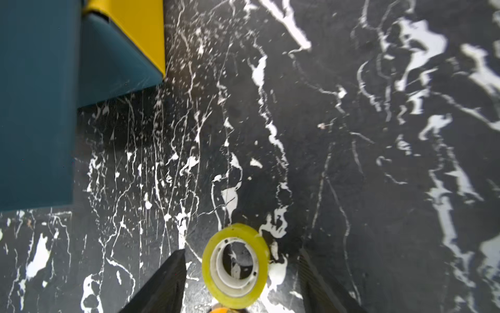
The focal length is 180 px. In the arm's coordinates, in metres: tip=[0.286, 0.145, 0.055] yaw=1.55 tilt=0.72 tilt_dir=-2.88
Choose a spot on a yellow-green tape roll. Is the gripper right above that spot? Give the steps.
Yellow-green tape roll: pixel (235, 230)
Spot straight below the gripper: (252, 246)
Error right in the picture ≈ -0.013 m
Error up in the picture ≈ 0.010 m
Picture right, in the arm's axes = (cos(yaw), sin(yaw)) = (cos(1.55), sin(1.55)) = (0.021, 1.000)
Picture up, in the arm's axes = (-sin(yaw), cos(yaw)) = (-1.000, 0.021)
Move = error right × picture right + error up × picture up = -0.013 × (0.021, 1.000) + 0.010 × (-1.000, 0.021) = (-0.010, -0.013) m
Target = tip + move = (0.286, 0.145) + (-0.010, -0.013) = (0.276, 0.132) m
Length of the move = √((-0.010)² + (-0.013)²) = 0.016 m
Lined up (within 0.02 m)? 0.016 < 0.02, so yes
